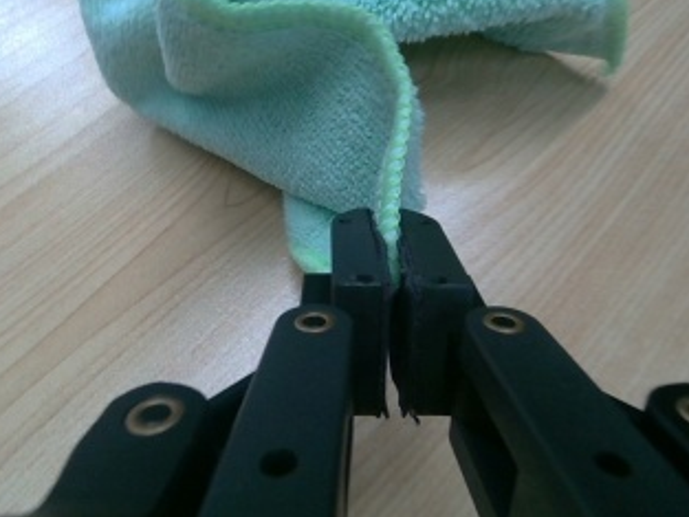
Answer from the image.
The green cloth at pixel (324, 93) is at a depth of 115 mm.
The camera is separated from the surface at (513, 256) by 150 mm.
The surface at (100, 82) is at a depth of 174 mm.
